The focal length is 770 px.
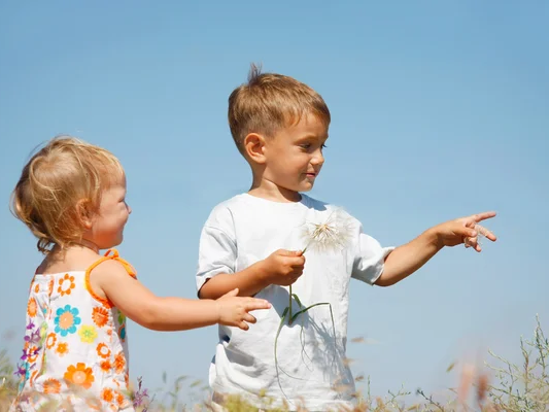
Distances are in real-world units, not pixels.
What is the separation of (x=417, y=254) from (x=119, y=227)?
180 centimetres

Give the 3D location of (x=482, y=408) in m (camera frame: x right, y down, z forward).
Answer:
(0.83, 0.81, 3.05)

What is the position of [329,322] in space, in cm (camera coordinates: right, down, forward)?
(30, 64, 421)

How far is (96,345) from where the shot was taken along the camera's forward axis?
3.62m

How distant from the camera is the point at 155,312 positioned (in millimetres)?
3504

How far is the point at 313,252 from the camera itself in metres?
4.25

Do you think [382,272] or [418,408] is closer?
[418,408]

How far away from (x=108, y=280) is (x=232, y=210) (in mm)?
974

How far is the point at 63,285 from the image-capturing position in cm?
370

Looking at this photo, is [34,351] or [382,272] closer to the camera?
[34,351]

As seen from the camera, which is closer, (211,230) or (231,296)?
(231,296)

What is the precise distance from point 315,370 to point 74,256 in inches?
54.8

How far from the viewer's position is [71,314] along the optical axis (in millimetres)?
3641

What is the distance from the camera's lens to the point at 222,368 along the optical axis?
13.5ft

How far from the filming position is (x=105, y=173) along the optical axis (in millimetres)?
3819

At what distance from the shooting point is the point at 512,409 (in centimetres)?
405

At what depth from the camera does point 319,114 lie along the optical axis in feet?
14.5

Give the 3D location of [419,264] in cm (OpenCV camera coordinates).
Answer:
(87, 35, 461)

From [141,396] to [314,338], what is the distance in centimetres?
96

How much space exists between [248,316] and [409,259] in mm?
1471

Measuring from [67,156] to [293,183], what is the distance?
1280 mm
